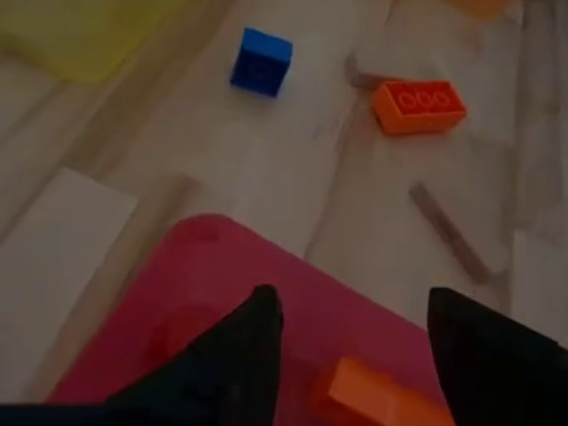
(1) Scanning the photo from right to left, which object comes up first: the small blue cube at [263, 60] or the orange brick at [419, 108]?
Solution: the orange brick
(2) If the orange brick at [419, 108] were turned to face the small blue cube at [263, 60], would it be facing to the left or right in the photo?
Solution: left
